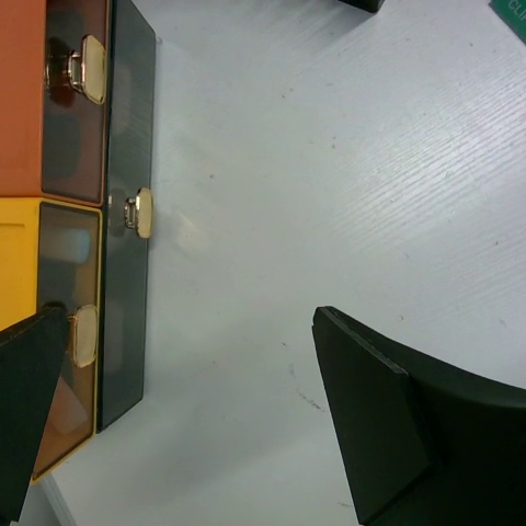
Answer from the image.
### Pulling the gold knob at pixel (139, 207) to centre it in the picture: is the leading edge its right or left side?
right

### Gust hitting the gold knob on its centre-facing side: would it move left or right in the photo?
left

